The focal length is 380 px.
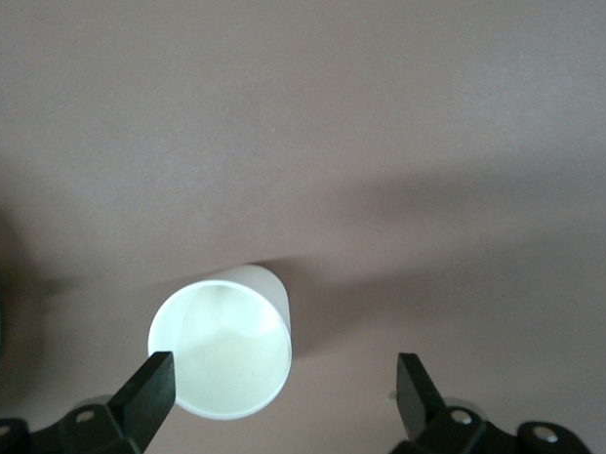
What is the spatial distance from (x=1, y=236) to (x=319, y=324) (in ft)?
0.809

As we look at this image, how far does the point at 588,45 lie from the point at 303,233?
0.225 m

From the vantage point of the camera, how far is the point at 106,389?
29.5 cm

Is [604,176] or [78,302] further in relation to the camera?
[78,302]

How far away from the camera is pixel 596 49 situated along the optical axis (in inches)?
9.58

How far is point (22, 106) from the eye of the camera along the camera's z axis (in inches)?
10.67

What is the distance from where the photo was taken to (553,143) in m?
0.252

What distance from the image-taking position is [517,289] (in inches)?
10.43

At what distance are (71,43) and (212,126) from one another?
11.2 cm

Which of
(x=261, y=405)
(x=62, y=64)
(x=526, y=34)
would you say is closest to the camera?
(x=261, y=405)

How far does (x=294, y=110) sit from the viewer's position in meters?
0.260

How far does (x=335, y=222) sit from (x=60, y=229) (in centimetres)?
20.3

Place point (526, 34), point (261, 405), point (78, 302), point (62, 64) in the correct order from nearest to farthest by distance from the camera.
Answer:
point (261, 405)
point (526, 34)
point (62, 64)
point (78, 302)

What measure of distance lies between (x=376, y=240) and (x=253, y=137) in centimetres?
11.2

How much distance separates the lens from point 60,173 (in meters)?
0.276

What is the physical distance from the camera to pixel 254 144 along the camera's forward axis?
10.41 inches

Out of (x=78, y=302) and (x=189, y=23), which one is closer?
(x=189, y=23)

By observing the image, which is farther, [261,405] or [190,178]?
[190,178]

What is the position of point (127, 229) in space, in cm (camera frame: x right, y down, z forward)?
(-12.8, 0.2, 27.8)

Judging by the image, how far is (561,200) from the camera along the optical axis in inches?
10.07

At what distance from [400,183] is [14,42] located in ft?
0.935

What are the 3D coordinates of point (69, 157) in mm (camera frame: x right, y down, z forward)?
(-168, -50, 274)

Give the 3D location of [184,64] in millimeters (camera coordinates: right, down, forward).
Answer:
(-81, -111, 261)
